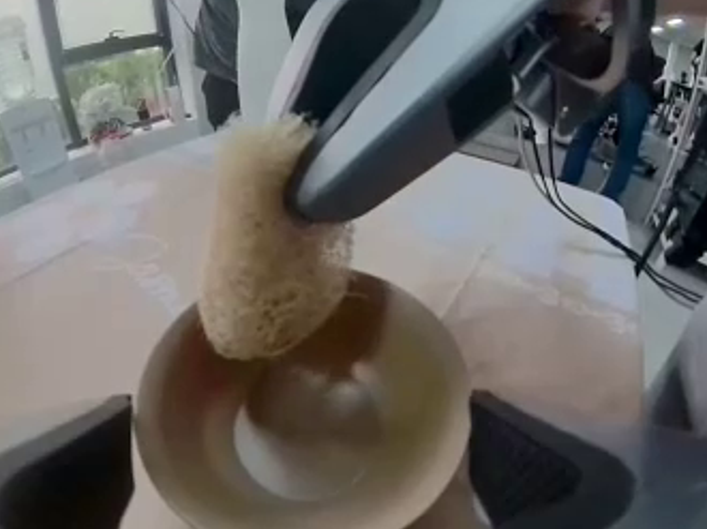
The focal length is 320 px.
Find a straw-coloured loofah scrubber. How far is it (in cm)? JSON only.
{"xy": [268, 249], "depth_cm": 10.6}
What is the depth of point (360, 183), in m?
0.091
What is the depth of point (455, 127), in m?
0.084
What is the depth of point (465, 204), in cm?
29.0
